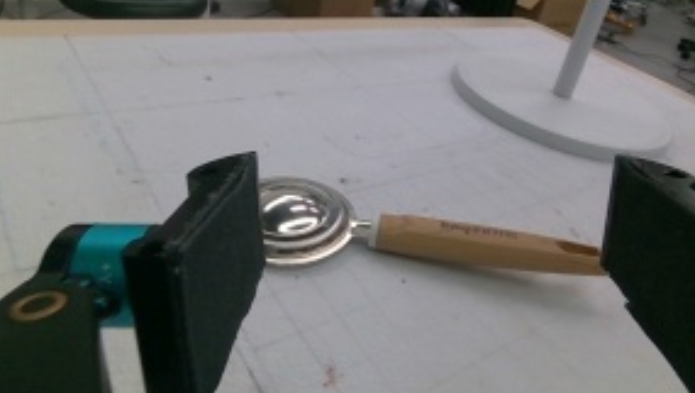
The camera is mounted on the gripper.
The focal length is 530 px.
**Along the viewing direction, how far away is the spot at [471, 30]?
A) 424 mm
B) 652 mm
C) 1535 mm
D) 1000 mm**
B)

**Measure the straight-line distance from the spot at [167, 8] to the spot at [286, 152].
A) 4435 mm
B) 2052 mm
C) 950 mm**
C)

**Need depth of the spot at [167, 8] from the camera.
A) 583 mm
B) 298 mm
C) 153 mm
D) 1140 mm**
D)

**Looking at this photo, is the spot at [191, 247] or the spot at [286, 152] farther from where the picture was taken?
A) the spot at [191, 247]
B) the spot at [286, 152]**
B)

**Looking at this photo, what's the depth of the spot at [213, 47]?
A) 169 mm
B) 278 mm
C) 458 mm**
C)

**Which of these two is further from the camera: the spot at [396, 137], the spot at [103, 269]?
A) the spot at [396, 137]
B) the spot at [103, 269]**
A)

**The spot at [396, 137] is how far from the spot at [213, 47]?
A) 40 mm
B) 190 mm
C) 87 mm
D) 18 mm**
B)

**What's the 3D distance the spot at [471, 30] to the spot at [191, 247]?
A) 644 mm
B) 452 mm
C) 317 mm**
A)

